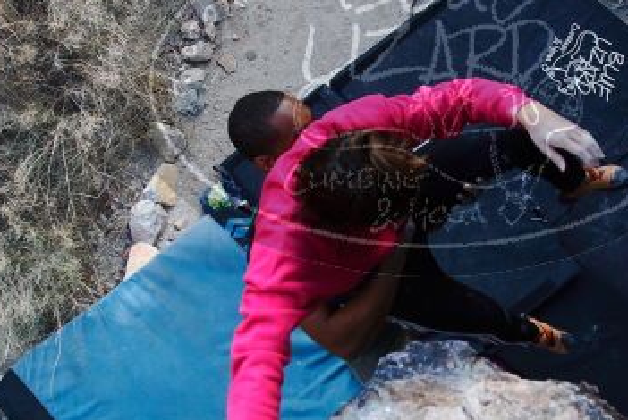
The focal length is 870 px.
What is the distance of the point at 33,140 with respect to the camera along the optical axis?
3669 millimetres

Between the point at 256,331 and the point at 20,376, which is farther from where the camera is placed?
the point at 20,376

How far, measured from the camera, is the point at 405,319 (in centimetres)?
270

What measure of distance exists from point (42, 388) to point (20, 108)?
3.97 ft

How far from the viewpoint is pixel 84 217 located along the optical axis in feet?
11.8

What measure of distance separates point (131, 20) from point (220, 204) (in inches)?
40.1

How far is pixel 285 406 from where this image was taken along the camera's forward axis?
2948 millimetres

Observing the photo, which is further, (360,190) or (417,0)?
(417,0)

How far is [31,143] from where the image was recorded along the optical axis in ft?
12.0

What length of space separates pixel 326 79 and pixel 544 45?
911 millimetres

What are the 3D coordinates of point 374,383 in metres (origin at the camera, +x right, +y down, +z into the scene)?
(0.15, 0.42, 2.07)

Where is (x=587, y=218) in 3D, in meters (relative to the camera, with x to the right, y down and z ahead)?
(1.01, 0.03, 3.12)

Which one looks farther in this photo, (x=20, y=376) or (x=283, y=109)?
(x=20, y=376)

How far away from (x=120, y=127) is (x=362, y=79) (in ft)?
3.31

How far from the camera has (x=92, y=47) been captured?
150 inches

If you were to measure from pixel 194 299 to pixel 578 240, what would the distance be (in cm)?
142

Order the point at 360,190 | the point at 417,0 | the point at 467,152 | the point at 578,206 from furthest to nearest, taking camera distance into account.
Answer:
1. the point at 417,0
2. the point at 578,206
3. the point at 467,152
4. the point at 360,190

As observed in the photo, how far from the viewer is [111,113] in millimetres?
3732

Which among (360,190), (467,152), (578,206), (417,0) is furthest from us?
(417,0)

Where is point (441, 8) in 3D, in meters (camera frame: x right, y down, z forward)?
(0.53, -0.83, 3.61)

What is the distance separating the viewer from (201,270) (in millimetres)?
3286

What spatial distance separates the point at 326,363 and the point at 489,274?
0.67m

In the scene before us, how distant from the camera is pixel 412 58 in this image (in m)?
3.53
